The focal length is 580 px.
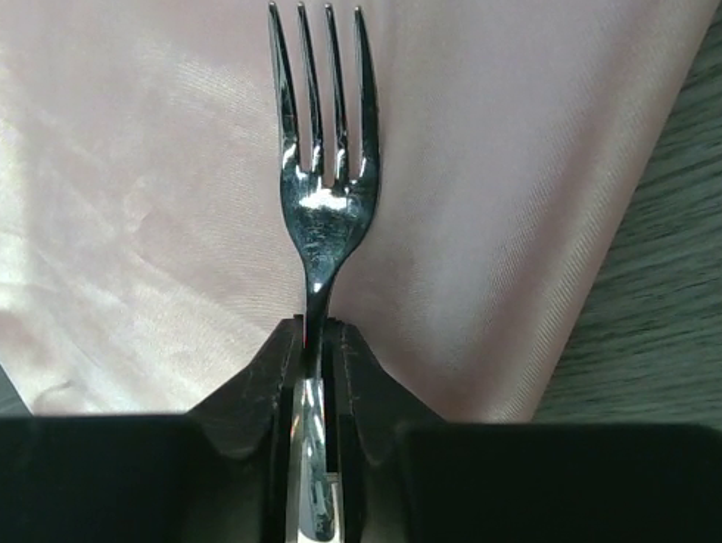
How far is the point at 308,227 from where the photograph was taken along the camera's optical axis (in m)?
0.131

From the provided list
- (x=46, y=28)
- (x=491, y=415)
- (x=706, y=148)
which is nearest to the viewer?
(x=706, y=148)

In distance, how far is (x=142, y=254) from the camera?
0.605 ft

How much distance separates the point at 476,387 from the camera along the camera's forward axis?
0.445 feet

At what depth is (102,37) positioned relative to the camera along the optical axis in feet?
0.508

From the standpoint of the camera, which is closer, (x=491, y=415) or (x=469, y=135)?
(x=469, y=135)

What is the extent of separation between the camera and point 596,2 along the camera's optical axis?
0.307 ft

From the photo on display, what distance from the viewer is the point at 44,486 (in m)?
0.031

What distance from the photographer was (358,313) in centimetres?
14.5

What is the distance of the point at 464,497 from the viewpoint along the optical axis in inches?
1.32

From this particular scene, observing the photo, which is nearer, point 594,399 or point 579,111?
point 579,111

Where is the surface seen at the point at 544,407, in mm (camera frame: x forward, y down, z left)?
(129, 30, -40)

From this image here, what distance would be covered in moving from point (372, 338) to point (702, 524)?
0.378 feet

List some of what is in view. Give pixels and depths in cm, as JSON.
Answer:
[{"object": "napkin", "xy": [123, 139], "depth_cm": 16.7}, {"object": "fork", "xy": [323, 198], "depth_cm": 12.8}]

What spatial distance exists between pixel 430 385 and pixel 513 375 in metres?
0.022

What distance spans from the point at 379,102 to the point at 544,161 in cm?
3.6

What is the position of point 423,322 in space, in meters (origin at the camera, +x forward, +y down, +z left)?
(0.136, 0.012, -0.015)

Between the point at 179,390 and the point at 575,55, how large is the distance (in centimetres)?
16.7
